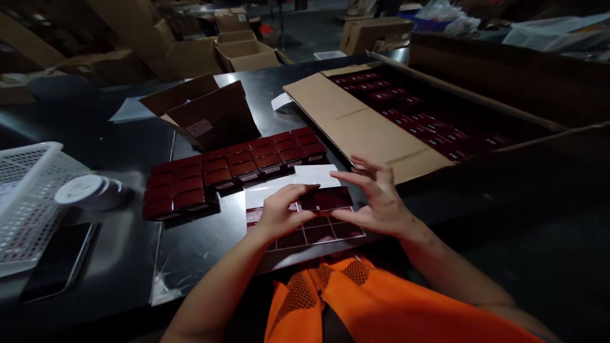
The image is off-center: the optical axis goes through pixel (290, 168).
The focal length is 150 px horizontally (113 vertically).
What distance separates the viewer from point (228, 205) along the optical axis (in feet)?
1.22

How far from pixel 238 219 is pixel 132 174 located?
21.27 inches

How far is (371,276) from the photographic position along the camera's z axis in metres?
0.27

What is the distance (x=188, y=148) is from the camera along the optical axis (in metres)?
0.51

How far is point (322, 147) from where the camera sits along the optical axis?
1.313 feet

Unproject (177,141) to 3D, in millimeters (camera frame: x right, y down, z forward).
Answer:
(-405, -128, 538)

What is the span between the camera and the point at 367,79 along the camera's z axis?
0.55 meters

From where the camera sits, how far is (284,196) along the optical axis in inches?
9.07

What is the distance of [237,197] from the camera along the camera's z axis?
38.3 centimetres

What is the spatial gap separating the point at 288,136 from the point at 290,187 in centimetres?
25.3

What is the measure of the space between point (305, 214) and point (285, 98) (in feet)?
1.86

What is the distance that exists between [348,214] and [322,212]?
4.3cm

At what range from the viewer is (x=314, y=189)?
0.779ft

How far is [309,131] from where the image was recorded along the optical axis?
442 millimetres

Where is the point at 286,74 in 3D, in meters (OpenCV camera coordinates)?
(-0.025, -0.699, 0.842)

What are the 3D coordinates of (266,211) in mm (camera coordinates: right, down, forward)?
(-37, 88, 231)

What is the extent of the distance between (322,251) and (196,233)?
27.9 centimetres
